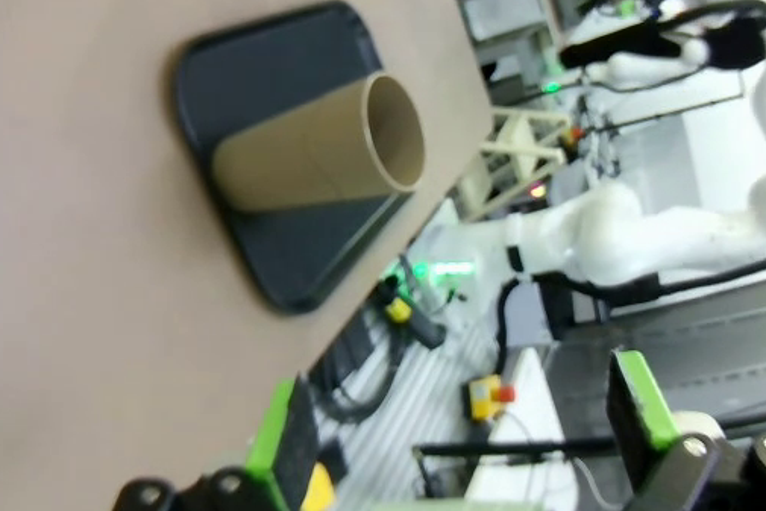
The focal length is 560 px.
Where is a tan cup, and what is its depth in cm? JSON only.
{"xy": [346, 146], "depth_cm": 35.6}
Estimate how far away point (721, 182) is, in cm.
294.5
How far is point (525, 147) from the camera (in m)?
2.04
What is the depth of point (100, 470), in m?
0.28
